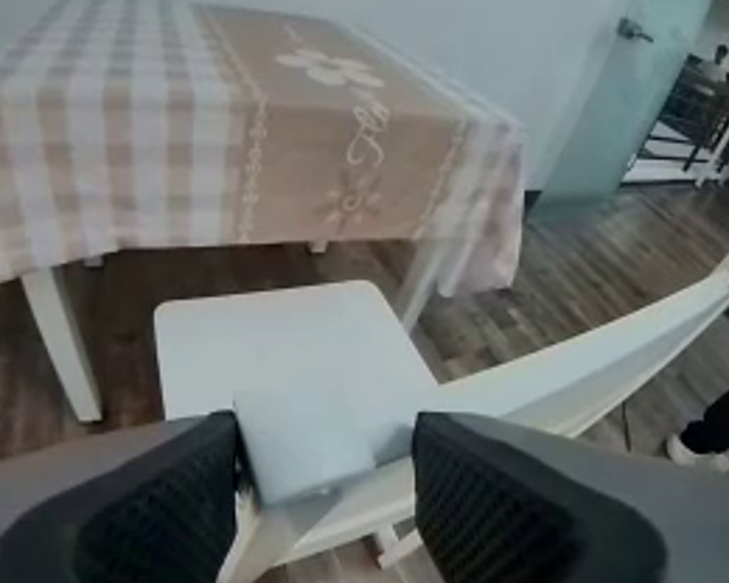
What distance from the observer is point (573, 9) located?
1.347 metres

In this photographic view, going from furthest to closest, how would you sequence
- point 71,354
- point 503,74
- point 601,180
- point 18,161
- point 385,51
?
point 601,180 > point 503,74 > point 385,51 > point 71,354 > point 18,161

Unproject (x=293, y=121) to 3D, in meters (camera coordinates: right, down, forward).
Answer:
(-0.086, -0.205, 0.479)

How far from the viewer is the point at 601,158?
6.519 feet

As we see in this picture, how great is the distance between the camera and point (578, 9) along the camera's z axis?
135.7 cm

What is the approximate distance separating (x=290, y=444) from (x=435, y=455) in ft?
0.114

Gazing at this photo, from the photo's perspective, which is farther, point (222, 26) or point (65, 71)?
point (222, 26)

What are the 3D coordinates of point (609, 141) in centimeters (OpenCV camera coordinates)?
(126.8, -71.9, 192.2)

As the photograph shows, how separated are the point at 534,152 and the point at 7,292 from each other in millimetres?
2070

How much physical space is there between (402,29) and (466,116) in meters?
0.728

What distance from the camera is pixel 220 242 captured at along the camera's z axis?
0.569 meters

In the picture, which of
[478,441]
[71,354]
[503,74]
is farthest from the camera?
[503,74]

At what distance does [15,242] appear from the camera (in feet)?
1.339

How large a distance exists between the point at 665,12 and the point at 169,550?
7.909 ft

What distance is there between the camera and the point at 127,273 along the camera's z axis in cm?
111.8

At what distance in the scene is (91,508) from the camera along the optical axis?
0.056m

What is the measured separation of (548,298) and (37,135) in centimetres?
166.6

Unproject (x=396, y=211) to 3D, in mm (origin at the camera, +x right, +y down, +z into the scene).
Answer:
(53, -128, 672)

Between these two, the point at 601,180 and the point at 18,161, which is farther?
the point at 601,180

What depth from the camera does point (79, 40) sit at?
17.73 inches

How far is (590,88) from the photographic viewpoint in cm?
158.6

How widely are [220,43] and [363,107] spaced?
0.283 m

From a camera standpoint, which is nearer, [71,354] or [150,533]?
[150,533]
